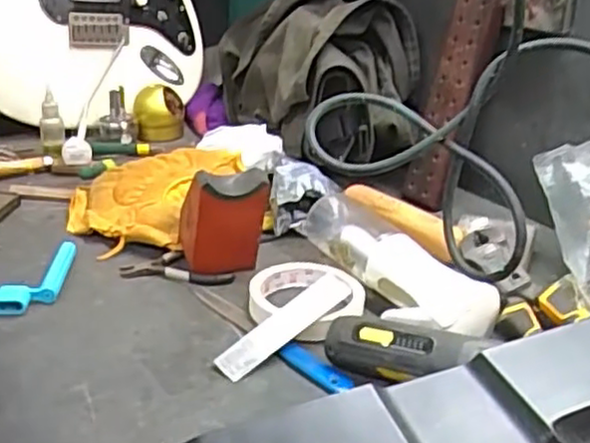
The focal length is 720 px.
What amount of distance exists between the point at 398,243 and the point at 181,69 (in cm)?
57.0

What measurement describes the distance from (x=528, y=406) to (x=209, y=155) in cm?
64.2

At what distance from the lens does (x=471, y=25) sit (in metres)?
0.752

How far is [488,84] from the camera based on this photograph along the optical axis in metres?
0.450

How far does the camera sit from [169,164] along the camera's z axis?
771mm

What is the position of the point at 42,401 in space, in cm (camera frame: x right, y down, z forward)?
(-17.1, 12.2, 48.4)

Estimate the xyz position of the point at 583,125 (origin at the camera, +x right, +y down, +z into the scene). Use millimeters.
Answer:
(275, -92, 707)

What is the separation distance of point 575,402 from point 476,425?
24 millimetres

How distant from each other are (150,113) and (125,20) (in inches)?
5.31

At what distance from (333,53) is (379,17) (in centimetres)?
6.7

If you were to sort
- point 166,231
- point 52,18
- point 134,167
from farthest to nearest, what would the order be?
point 52,18 > point 134,167 > point 166,231

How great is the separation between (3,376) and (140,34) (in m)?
0.612

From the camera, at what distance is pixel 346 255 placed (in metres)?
0.629

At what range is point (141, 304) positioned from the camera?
0.604 metres

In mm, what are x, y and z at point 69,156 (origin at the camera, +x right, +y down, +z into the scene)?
(-270, -78, 854)

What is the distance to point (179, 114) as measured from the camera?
99.5 cm

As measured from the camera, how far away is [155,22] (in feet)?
3.282

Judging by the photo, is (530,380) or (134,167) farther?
(134,167)

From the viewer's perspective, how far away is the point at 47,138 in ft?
2.999

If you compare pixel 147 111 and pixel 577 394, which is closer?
pixel 577 394

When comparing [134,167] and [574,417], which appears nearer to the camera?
[574,417]

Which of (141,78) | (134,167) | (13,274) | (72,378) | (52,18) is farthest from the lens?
(141,78)

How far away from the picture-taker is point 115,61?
0.991 m
